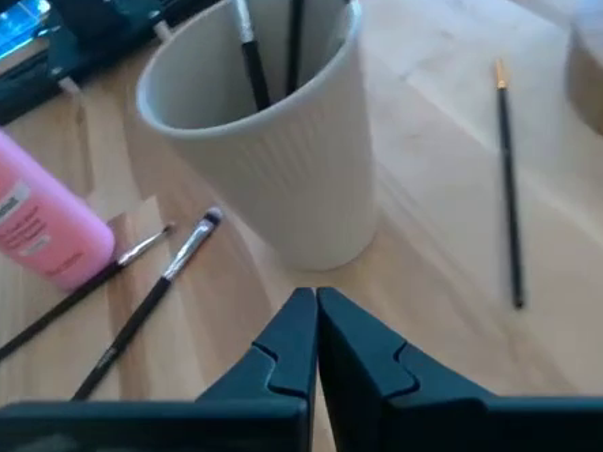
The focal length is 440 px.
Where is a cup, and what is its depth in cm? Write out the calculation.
Location: (281, 158)
Edges: (165, 137), (368, 120)
Apparent size = √((368 - 165)² + (137 - 120)²) = 204 px
Actual size ≈ 7.2 cm
Depth = focal length × actual size / apparent size = 440 × 7.2 / 204 = 15.5 cm
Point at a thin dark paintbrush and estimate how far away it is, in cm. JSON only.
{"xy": [115, 267], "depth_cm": 26.6}
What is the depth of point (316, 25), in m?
0.165
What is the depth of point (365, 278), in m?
0.208
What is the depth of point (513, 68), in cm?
25.2
